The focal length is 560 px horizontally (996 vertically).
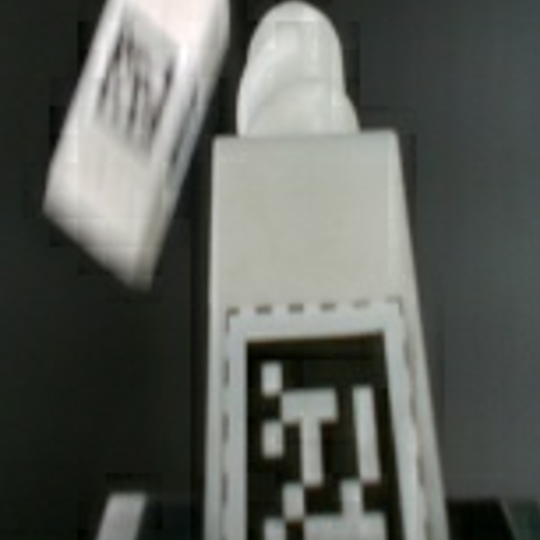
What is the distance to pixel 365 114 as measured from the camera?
0.688 ft

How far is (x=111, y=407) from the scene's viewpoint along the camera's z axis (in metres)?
0.202

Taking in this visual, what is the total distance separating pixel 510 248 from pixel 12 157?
0.185 m

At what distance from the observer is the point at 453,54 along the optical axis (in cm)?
21.1

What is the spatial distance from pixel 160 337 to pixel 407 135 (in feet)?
0.334

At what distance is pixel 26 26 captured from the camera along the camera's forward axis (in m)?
0.205

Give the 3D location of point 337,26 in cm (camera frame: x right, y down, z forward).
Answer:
(2.5, -5.2, 20.8)

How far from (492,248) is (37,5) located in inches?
6.97

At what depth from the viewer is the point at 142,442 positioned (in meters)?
0.203

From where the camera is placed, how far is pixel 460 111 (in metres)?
0.211

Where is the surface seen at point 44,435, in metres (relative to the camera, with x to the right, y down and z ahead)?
(-0.080, 0.033, 0.200)

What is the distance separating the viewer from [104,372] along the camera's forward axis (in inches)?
7.97

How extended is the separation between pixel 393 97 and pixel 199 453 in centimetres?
10.4

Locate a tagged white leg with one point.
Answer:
(312,241)

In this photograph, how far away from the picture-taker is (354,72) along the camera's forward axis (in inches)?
8.24
